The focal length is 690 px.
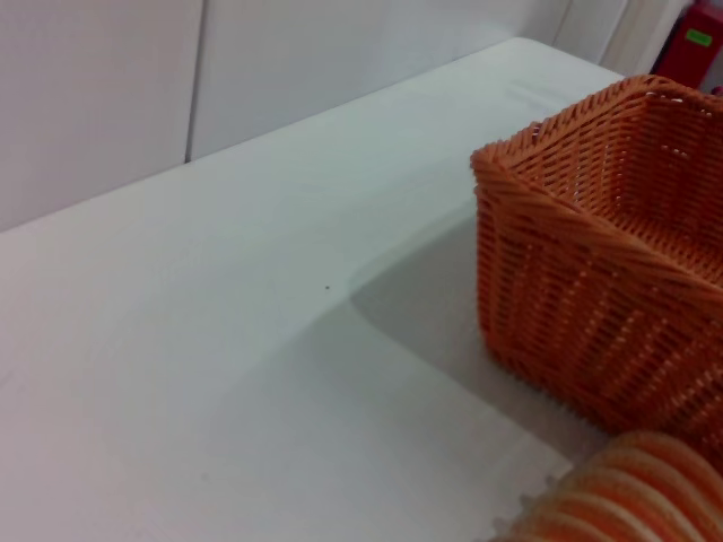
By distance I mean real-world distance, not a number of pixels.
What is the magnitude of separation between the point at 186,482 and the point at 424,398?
11.0cm

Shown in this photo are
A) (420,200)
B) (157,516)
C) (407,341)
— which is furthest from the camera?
(420,200)

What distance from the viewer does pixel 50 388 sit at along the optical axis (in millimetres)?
259

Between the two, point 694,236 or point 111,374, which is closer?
point 111,374

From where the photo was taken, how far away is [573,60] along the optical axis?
2.740 ft

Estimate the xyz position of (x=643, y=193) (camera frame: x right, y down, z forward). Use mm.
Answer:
(198, -55, 476)

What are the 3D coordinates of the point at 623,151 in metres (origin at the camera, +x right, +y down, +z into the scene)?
(0.180, -0.082, 0.464)

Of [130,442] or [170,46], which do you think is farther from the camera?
[170,46]

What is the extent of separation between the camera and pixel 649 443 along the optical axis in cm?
25.3

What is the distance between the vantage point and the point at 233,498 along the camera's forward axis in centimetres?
24.0

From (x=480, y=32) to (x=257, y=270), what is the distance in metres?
0.500

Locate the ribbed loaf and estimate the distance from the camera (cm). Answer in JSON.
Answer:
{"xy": [633, 497], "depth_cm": 22.6}

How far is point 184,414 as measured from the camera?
26.4cm

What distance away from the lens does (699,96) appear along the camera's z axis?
457 mm

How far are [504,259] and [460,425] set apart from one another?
0.241 feet

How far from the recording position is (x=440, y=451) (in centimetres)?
28.1

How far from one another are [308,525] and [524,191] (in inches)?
5.72

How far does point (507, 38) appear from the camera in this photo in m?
0.827
